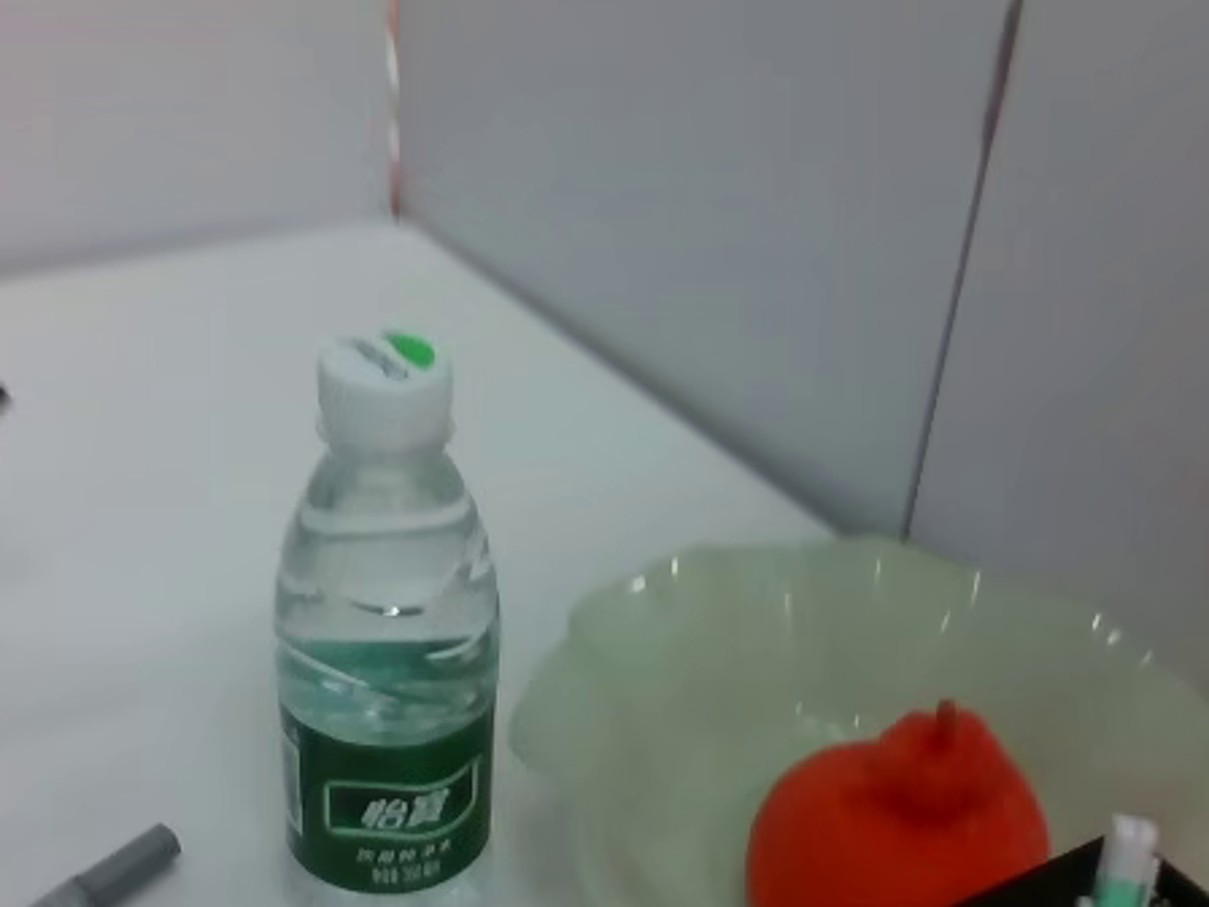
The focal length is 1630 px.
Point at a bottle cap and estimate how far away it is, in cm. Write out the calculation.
Pixel: (384, 381)
Endpoints: (319, 392), (449, 392)
Apparent size = 449 - 319 = 130 px
True size ≈ 3.0 cm
Depth = focal length * true size / apparent size = 1630 * 3.0 / 130 = 37.6 cm
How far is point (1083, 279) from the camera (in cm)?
55.3
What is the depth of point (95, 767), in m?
0.531
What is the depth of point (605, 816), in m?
0.481
